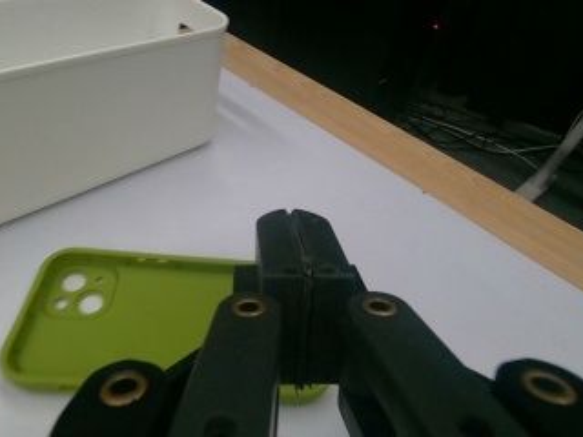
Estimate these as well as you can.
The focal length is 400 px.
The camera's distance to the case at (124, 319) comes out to 19.8 cm.
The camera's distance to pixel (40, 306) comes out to 19.2 cm.
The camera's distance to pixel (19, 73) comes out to 17.8 cm.
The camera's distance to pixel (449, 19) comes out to 138.4 cm.
